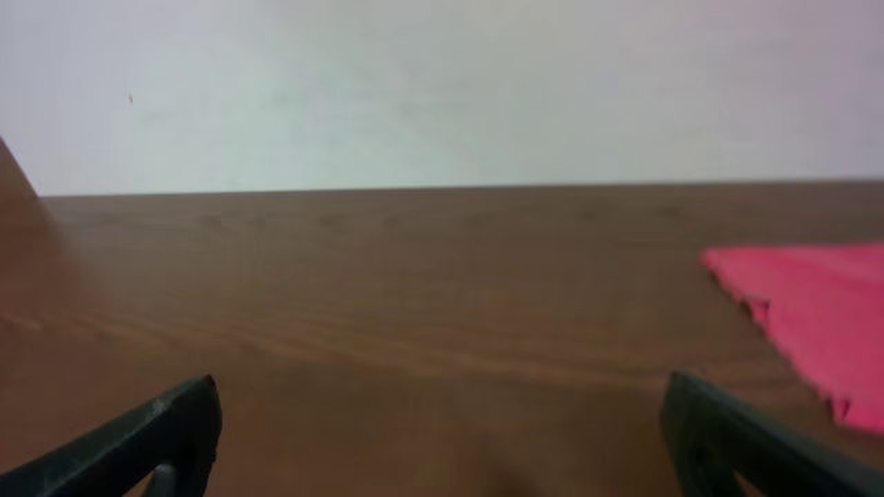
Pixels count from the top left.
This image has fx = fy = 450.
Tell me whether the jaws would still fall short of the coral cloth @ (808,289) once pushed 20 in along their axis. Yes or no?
no
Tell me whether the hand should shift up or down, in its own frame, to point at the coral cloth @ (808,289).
down
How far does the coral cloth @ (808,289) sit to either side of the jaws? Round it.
right: 0.30 m
